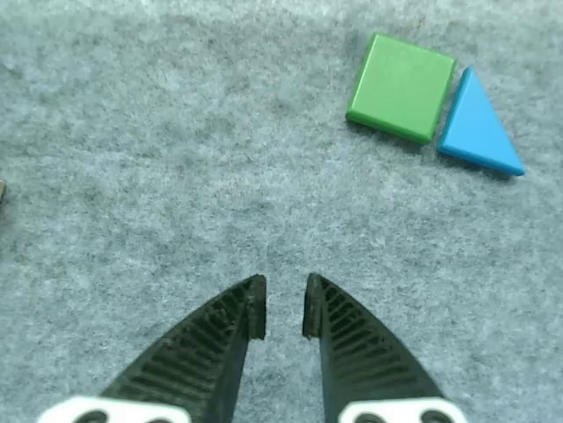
### Does the right half of the photo contain more or less of the green square than the left half?
[A] more
[B] less
A

### With columns numbered from the right edge, is the column shift that would bring the green square to the centre negative or positive?
[A] positive
[B] negative
A

